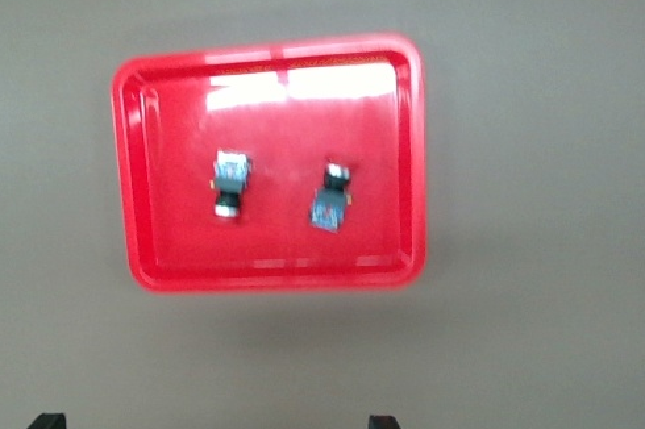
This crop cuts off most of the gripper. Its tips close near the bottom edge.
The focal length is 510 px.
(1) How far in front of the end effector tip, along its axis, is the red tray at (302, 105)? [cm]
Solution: 41.0 centimeters.
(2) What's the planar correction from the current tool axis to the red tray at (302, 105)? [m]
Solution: Right: 0.065 meters, up: 0.166 meters.
